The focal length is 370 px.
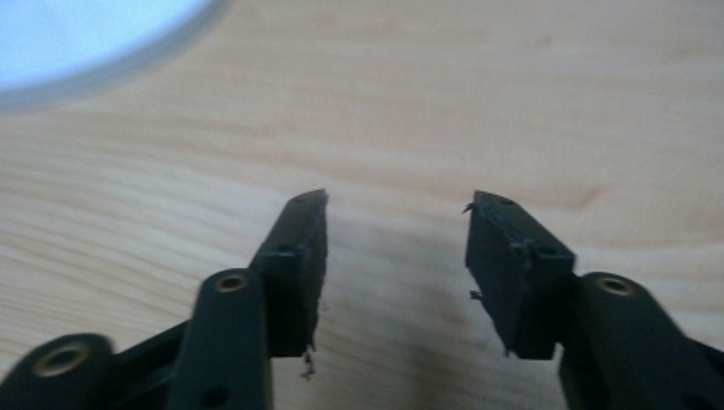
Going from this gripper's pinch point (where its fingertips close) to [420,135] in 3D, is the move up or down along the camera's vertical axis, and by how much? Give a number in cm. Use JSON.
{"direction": "up", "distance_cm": 3.5}

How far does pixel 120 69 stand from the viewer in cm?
18.6

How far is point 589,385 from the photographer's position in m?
0.061

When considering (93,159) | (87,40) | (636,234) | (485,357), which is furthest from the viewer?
(87,40)

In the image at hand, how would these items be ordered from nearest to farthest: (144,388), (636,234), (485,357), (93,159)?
(144,388) → (485,357) → (636,234) → (93,159)

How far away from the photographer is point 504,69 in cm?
18.1

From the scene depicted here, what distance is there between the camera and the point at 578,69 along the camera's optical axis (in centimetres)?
17.9

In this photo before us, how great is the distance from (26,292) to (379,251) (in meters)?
0.117

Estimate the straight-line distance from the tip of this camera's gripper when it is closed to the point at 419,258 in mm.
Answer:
20

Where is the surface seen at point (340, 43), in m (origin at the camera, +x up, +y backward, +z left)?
(0.086, -0.197, 0.011)

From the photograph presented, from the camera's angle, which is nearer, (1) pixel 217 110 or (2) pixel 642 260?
(2) pixel 642 260

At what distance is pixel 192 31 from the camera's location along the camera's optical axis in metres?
0.205

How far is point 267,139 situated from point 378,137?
0.047 meters

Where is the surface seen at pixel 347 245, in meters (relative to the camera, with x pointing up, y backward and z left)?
(-0.014, -0.128, 0.005)

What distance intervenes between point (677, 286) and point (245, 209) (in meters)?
0.146

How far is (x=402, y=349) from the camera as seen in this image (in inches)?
4.24

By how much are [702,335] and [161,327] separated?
0.509 ft

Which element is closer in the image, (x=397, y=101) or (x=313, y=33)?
(x=397, y=101)

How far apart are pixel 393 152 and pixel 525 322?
9.2cm

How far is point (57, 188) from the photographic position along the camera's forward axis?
0.478 ft

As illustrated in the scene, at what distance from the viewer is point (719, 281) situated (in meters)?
0.117

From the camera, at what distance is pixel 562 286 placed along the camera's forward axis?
0.232ft

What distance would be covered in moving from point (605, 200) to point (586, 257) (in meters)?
0.027

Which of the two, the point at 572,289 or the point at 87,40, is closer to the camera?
the point at 572,289

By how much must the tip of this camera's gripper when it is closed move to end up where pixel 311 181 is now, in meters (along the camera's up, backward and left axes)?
(0.015, -0.032, 0.028)

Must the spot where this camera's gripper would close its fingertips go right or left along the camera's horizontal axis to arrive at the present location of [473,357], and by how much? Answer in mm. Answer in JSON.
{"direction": "right", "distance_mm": 23}

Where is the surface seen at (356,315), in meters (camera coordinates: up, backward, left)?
(-0.034, -0.114, 0.002)
